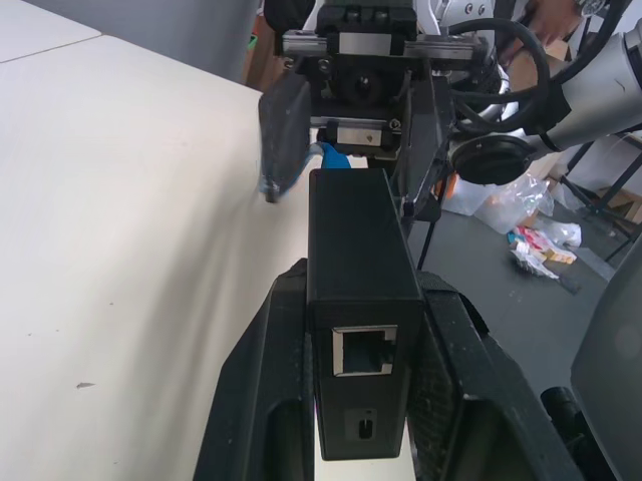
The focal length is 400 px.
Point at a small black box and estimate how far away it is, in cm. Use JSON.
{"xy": [364, 295], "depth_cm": 6.7}
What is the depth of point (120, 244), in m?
0.24
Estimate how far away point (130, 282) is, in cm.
22.6
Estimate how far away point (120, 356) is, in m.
0.19
